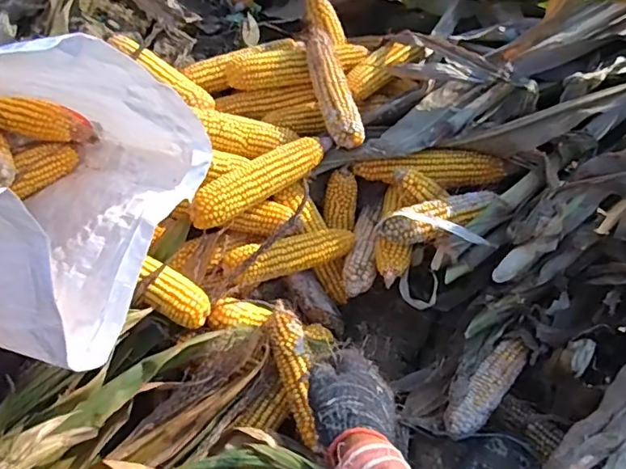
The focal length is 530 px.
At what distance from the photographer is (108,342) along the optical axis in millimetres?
573

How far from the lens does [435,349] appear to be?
0.743 m

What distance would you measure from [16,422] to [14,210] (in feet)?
0.792

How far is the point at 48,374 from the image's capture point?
567mm

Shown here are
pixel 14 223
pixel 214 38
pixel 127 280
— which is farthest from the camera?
pixel 214 38

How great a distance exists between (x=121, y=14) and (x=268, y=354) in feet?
1.995

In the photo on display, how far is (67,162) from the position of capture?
71.7cm

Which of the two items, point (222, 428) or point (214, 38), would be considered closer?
point (222, 428)

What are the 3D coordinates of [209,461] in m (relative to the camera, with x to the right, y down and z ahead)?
(-0.118, 0.258, 0.606)

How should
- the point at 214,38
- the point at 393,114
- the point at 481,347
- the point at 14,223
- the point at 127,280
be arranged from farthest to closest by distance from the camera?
1. the point at 214,38
2. the point at 393,114
3. the point at 481,347
4. the point at 127,280
5. the point at 14,223

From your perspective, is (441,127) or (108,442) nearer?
(108,442)

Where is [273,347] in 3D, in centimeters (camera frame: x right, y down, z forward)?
(-4.8, 13.8, 65.1)

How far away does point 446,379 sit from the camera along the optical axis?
0.678 meters

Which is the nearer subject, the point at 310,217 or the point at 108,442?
the point at 108,442

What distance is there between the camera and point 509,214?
681 mm

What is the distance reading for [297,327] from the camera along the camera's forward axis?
0.656m

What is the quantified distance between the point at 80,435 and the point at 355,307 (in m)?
0.405

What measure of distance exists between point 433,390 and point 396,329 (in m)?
0.104

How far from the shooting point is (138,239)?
1.928 feet

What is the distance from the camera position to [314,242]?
0.717m

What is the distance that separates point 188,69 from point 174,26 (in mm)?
128

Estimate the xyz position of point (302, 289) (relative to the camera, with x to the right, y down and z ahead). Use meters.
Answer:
(-0.016, 0.079, 0.756)

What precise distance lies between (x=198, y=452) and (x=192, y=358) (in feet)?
0.355
